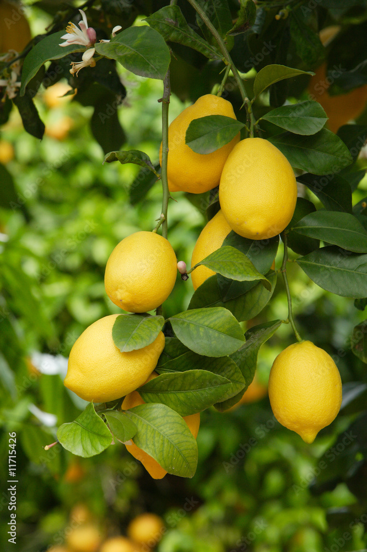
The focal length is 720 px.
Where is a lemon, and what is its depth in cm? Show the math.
Location: (305, 388)
Endpoints: (301, 342), (309, 441)
Size in pixels = sqrt((309 - 301)**2 + (441 - 342)**2) = 99 px
Physical size ~ 8.3 cm
Depth = focal length * physical size / size in pixels = 720 * 8.3 / 99 = 60.4 cm
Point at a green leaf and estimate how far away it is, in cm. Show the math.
Location: (186, 391)
Endpoints: (139, 393), (230, 387)
Size in pixels = sqrt((230 - 139)**2 + (393 - 387)**2) = 91 px
Physical size ~ 7.1 cm
Depth = focal length * physical size / size in pixels = 720 * 7.1 / 91 = 56.2 cm
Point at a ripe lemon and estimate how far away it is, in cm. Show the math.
Location: (138, 450)
Endpoints: (149, 376), (156, 478)
Size in pixels = sqrt((156 - 149)**2 + (478 - 376)**2) = 102 px
Physical size ~ 8.3 cm
Depth = focal length * physical size / size in pixels = 720 * 8.3 / 102 = 58.6 cm
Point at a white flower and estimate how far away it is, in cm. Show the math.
Location: (79, 33)
Endpoints: (59, 44), (92, 27)
Size in pixels = sqrt((92 - 59)**2 + (44 - 27)**2) = 37 px
Physical size ~ 3.2 cm
Depth = focal length * physical size / size in pixels = 720 * 3.2 / 37 = 62.3 cm
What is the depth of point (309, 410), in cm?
59.4
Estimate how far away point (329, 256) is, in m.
0.622
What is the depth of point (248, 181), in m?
0.581
